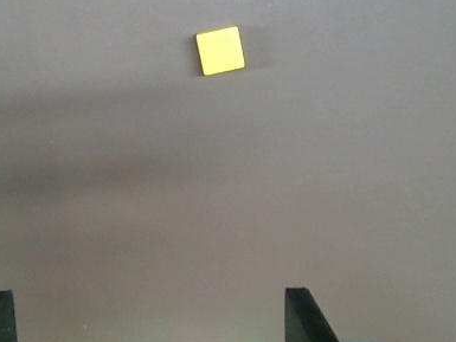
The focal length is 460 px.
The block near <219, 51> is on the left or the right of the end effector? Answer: right
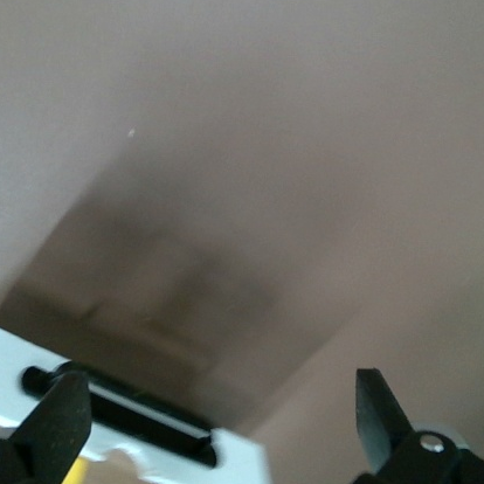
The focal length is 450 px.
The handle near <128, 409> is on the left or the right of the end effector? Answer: left
